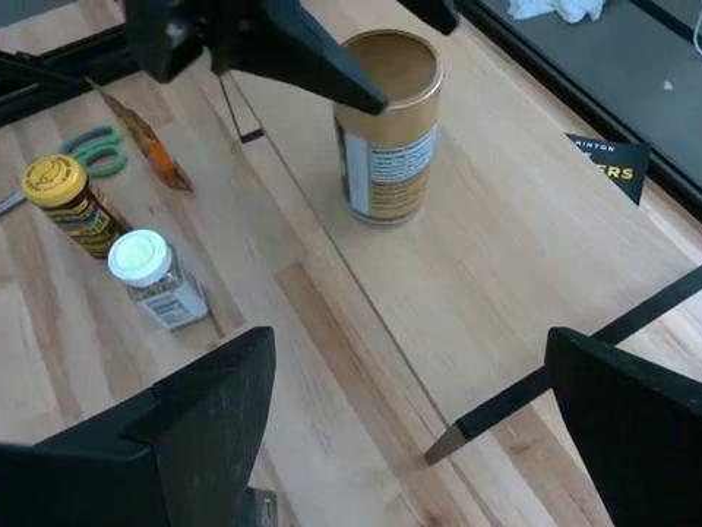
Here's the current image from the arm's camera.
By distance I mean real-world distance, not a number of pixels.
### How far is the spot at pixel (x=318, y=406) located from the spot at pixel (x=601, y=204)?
~0.28 m

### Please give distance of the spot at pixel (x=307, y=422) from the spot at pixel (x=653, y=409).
My estimate is 0.37 m.

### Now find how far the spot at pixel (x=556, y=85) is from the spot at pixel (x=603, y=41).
About 1.56 m.

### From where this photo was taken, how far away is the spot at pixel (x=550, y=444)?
0.39 m from the camera.

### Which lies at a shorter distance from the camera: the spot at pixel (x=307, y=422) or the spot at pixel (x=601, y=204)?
It's the spot at pixel (x=601, y=204).

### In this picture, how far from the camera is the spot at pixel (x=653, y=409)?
About 0.07 m from the camera.

